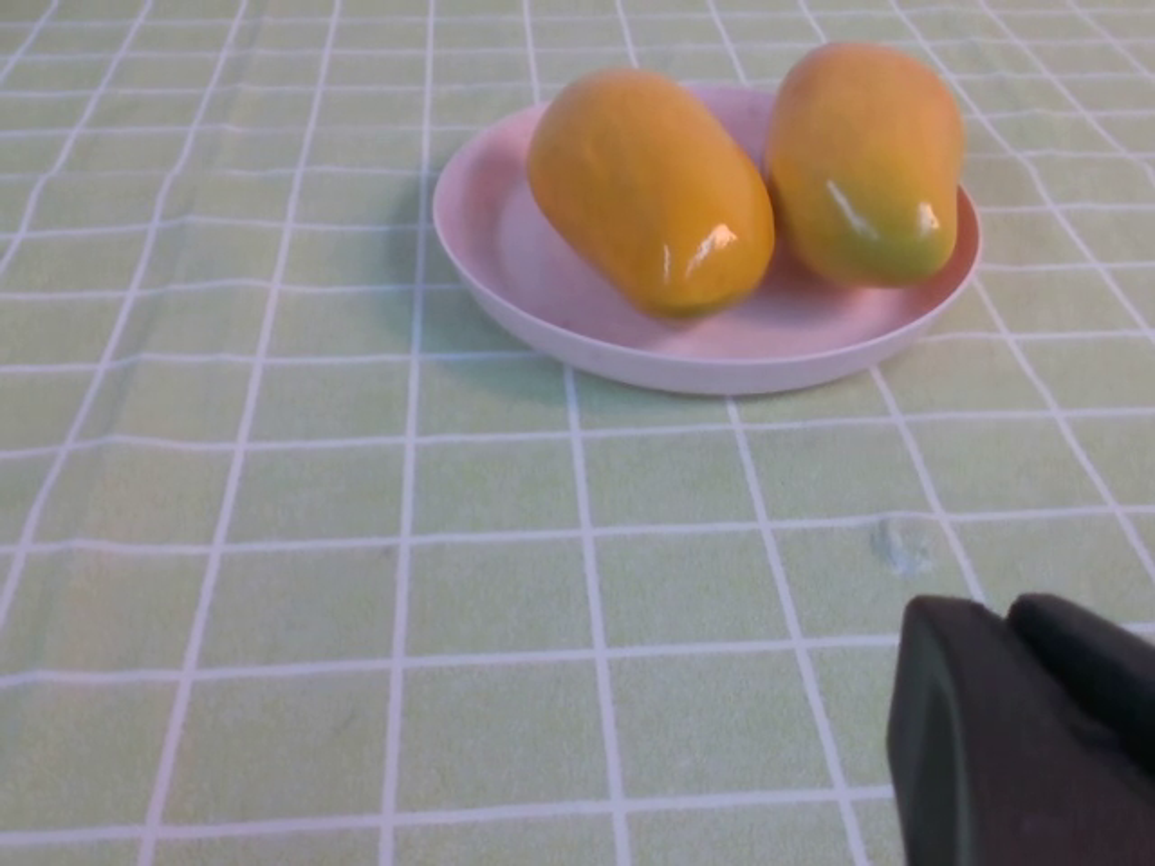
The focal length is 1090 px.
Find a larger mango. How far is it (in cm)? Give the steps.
Position in the image: (643, 181)
Opposite edges: (586, 261), (723, 125)
Size in the image = sqrt((723 - 586)**2 + (261 - 125)**2) = 193 px
Physical size ~ 6.4 cm
Depth = focal length * physical size / size in the image = 1090 * 6.4 / 193 = 36.1 cm
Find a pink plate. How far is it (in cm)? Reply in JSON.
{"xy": [800, 332], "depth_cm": 35.4}
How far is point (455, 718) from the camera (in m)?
0.247
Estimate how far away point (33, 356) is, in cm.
34.5
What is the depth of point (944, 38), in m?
0.546
